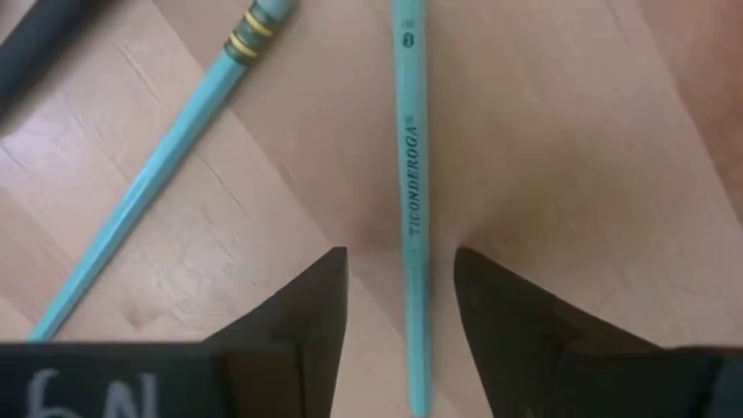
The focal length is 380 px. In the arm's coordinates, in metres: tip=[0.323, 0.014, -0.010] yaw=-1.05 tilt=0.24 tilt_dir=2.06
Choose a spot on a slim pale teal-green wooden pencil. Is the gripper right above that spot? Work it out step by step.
Slim pale teal-green wooden pencil: at (409, 197)
Spot straight below the gripper: (406, 270)
Error right in the image: about 0.000 m
Error up in the image: about 0.023 m
Image right, in the arm's axes = (cos(yaw), sin(yaw)) = (cos(-1.05), sin(-1.05)) = (0.498, -0.867)
Image up, in the arm's axes = (-sin(yaw), cos(yaw)) = (0.867, 0.498)
Move = error right * image right + error up * image up = 0.000 * (0.498, -0.867) + 0.023 * (0.867, 0.498) = (0.020, 0.011) m
Target = tip + move = (0.323, 0.014) + (0.020, 0.011) = (0.343, 0.025) m
Length of the move = sqrt(0.020^2 + 0.011^2) = 0.023 m
Lined up (within 0.02 m)? 0.023 >= 0.02, so no
